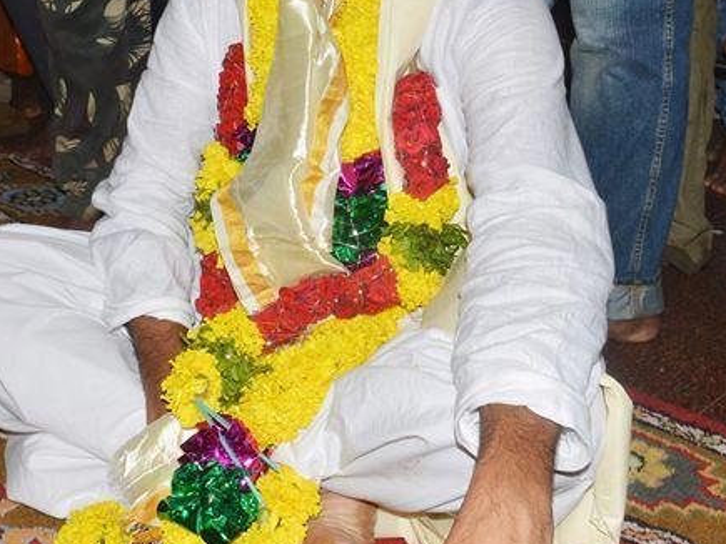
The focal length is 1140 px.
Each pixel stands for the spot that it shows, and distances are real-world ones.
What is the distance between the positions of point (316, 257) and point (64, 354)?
0.42m

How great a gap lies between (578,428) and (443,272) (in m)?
0.45

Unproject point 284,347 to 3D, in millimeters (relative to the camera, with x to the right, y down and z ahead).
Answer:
(-119, 113, 1729)

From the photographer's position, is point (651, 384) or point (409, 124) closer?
point (409, 124)

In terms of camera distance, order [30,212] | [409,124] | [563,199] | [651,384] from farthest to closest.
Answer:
[30,212], [651,384], [409,124], [563,199]

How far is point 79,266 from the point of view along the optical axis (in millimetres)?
1926

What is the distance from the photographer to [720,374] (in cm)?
225

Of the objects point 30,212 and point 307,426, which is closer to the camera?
point 307,426

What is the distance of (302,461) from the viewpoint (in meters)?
1.60

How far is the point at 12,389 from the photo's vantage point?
180 cm

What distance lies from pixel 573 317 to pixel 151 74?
956mm

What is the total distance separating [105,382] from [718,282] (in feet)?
4.92

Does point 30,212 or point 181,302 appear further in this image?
point 30,212

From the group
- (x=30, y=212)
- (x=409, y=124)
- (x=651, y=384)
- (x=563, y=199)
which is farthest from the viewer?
(x=30, y=212)

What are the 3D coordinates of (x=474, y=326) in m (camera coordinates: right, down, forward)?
(0.13, 0.06, 1.37)

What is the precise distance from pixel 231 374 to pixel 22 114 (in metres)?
2.38

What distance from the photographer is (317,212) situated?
1764mm

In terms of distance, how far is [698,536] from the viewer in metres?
1.77

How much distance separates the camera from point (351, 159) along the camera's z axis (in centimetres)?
177

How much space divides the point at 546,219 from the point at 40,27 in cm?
190

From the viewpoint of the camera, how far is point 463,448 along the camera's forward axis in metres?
1.37

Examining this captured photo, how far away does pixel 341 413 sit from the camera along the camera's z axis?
1.59m

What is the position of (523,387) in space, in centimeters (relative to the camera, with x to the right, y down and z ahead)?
(18, 13, 129)
